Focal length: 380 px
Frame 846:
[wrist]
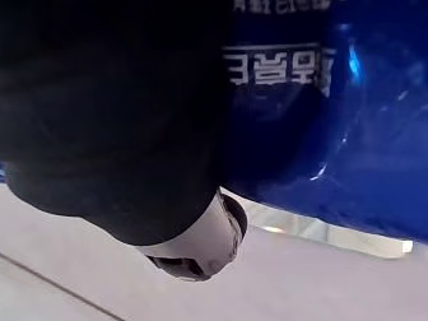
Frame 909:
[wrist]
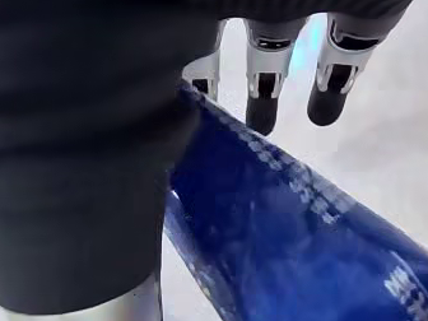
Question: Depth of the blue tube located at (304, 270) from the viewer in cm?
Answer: 6.8 centimeters

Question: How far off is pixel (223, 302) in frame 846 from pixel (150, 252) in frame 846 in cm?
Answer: 28.6 centimeters

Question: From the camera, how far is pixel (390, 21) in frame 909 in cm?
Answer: 10.2 centimeters

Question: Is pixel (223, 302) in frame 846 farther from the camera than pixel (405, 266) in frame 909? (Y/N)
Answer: Y

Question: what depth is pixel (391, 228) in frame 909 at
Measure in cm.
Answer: 6.7 centimeters

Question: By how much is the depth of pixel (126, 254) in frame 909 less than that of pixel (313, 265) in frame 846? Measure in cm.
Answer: 23.3 centimeters

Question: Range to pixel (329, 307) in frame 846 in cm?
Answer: 29.1 centimeters

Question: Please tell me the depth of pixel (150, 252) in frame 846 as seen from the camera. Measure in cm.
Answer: 8.4 centimeters

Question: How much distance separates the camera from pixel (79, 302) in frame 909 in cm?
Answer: 5.9 centimeters

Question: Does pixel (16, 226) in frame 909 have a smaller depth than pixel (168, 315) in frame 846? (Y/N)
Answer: Y

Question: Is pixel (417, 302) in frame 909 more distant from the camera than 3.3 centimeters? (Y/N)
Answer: Y

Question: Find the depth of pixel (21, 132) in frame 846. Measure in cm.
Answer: 6.1 centimeters

